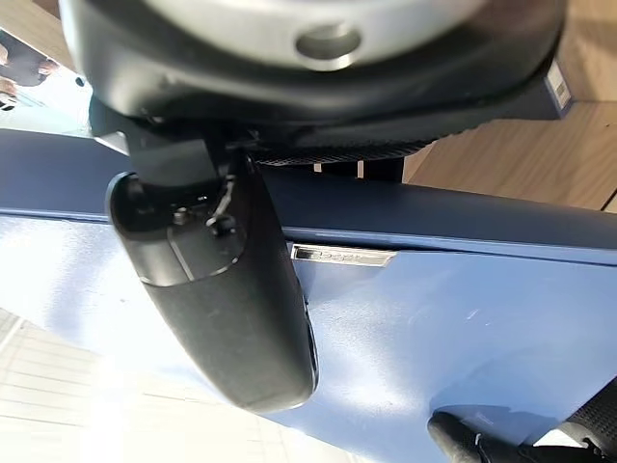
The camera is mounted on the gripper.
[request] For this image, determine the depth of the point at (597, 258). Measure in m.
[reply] 0.094
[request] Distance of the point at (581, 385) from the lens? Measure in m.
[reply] 0.137
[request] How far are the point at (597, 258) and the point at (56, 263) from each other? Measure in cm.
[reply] 19.0
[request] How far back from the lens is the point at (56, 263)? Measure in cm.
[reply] 11.1
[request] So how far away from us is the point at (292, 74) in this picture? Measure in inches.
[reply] 1.8
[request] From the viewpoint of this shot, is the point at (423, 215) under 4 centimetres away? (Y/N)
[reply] N
